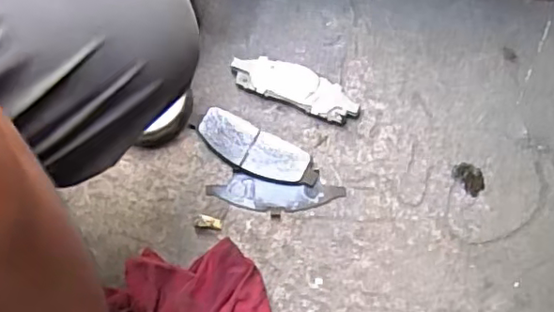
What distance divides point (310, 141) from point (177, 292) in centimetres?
21.4

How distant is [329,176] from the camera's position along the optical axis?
0.63 m

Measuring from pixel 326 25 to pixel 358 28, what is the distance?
37 mm

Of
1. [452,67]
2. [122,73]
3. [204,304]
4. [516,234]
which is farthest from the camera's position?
[452,67]

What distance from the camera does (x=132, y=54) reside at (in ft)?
1.21

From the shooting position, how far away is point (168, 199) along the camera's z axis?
2.047ft

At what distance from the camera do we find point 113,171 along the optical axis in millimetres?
632

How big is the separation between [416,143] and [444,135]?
0.03 m

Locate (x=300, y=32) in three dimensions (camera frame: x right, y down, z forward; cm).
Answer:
(2.8, -14.4, 68.4)

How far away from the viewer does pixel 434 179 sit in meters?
0.63

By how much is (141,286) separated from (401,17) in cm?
42.0

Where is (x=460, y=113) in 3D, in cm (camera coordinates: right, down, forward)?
(20.5, -4.8, 65.5)

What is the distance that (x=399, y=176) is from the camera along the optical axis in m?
0.63

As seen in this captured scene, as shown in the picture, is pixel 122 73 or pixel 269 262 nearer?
pixel 122 73

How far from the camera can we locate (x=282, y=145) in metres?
0.63

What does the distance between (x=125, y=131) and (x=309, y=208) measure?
0.27m

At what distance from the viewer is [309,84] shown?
0.65 m

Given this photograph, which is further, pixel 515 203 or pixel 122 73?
pixel 515 203

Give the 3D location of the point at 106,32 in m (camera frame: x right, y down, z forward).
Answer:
(-0.104, -0.075, 0.357)

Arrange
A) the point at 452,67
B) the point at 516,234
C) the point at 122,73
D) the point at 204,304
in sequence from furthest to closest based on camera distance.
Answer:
the point at 452,67 → the point at 516,234 → the point at 204,304 → the point at 122,73

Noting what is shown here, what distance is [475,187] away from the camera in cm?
63.0

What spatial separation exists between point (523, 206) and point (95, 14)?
0.48 meters
